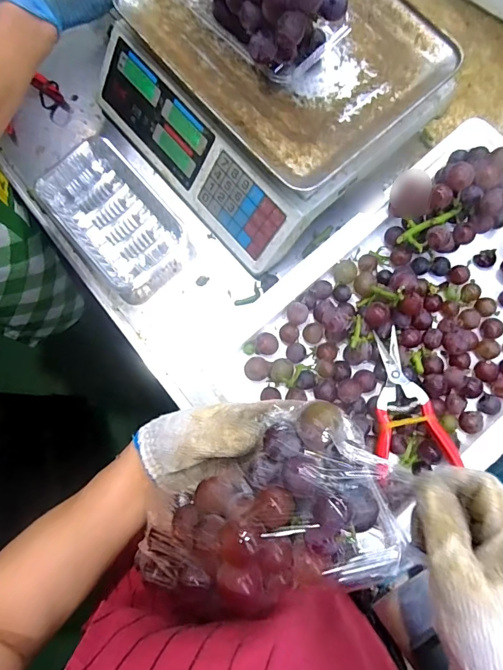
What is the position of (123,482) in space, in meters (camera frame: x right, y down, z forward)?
(-0.108, 0.124, 0.352)

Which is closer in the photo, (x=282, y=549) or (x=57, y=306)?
(x=282, y=549)

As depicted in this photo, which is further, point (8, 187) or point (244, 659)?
point (8, 187)

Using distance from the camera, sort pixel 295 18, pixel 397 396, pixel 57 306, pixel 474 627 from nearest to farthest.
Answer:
1. pixel 474 627
2. pixel 295 18
3. pixel 397 396
4. pixel 57 306

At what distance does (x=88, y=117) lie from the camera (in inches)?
23.60

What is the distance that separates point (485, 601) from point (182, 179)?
50.4 centimetres

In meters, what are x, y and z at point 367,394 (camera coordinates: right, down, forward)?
(0.133, 0.069, 0.485)

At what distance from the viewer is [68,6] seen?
0.482 m

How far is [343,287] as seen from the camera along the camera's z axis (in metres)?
0.500

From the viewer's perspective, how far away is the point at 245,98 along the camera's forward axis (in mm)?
470

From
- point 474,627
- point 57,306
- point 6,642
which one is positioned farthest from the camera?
point 57,306

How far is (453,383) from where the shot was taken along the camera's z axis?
1.551 ft

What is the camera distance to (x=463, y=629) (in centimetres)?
21.9

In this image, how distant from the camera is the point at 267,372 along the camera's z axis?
0.477 metres

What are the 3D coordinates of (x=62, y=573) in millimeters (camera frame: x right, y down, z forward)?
(-145, 184, 321)

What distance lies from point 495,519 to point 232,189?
1.341ft

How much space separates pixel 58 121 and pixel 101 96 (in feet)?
0.242

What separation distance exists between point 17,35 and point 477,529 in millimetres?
608

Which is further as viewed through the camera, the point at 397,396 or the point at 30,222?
the point at 30,222

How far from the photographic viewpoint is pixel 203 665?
0.208m

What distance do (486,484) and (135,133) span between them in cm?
54.8

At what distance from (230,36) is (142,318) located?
33.1 centimetres

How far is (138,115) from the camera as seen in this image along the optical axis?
1.779 feet
